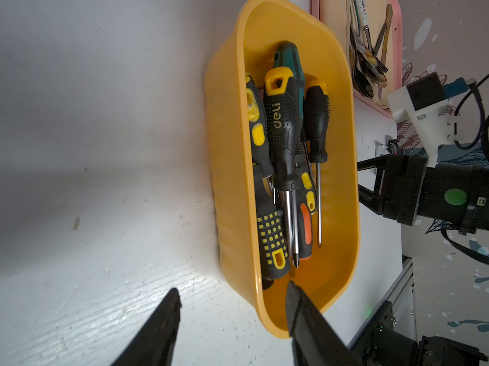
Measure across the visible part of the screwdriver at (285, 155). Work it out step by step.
Real size ≈ 17.6 cm
Edges: (278, 67), (295, 266)
Size in pixels = √((295 - 278)² + (266 - 67)²) = 200 px
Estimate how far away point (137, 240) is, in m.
0.15
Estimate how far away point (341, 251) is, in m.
0.23
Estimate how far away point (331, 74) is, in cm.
22.7
